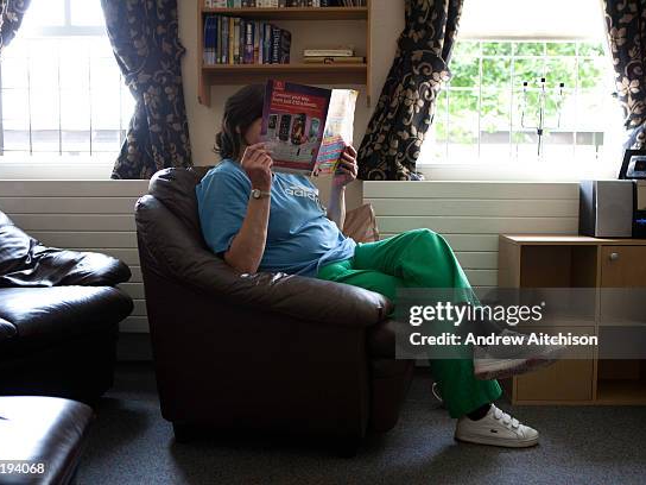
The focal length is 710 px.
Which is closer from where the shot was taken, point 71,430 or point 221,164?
point 71,430

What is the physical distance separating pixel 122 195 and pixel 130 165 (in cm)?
20

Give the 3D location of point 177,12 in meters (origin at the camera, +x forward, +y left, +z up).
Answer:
(3.32, 0.67, 1.06)

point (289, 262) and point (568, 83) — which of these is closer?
point (289, 262)

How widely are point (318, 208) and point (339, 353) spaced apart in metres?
0.61

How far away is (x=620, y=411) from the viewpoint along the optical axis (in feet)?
8.45

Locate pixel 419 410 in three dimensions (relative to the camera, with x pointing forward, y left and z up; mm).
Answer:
(2534, -344, -596)

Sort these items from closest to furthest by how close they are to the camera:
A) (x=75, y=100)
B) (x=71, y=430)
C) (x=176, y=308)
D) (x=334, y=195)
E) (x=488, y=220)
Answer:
(x=71, y=430)
(x=176, y=308)
(x=334, y=195)
(x=488, y=220)
(x=75, y=100)

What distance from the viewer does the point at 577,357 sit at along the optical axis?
265cm

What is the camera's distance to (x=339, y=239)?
238 cm

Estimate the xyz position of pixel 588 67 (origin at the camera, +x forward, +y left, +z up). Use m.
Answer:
(3.44, -1.28, 0.85)

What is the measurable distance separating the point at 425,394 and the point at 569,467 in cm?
83

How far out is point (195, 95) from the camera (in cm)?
338

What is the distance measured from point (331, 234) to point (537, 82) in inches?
66.4

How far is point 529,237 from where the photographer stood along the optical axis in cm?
290

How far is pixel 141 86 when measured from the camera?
3264 mm

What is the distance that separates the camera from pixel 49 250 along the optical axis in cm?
284

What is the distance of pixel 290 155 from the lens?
1.99 metres

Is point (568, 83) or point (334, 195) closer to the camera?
point (334, 195)

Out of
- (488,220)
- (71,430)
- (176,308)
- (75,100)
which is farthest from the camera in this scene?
(75,100)

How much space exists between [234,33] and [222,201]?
4.39 feet

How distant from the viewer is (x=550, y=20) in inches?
133

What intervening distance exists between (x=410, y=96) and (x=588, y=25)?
0.96 meters
